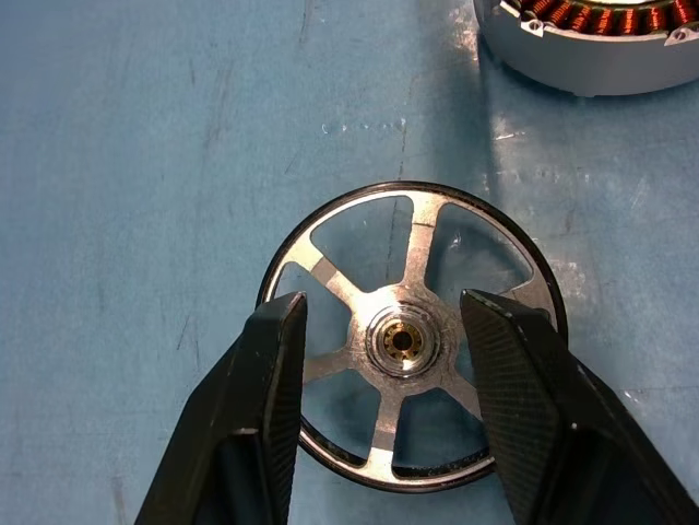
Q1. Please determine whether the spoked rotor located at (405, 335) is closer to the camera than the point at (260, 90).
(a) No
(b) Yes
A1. (b) Yes

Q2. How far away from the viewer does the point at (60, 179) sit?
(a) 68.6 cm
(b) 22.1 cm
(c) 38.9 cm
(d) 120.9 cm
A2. (b) 22.1 cm

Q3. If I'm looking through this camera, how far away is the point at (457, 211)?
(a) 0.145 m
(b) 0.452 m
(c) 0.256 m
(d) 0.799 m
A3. (a) 0.145 m

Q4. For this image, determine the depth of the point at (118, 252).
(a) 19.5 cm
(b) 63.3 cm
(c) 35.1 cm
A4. (a) 19.5 cm

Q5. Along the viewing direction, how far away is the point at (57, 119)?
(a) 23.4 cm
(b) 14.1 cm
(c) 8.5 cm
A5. (a) 23.4 cm

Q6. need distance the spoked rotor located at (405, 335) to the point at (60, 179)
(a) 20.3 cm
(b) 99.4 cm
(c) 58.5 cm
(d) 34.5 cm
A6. (a) 20.3 cm

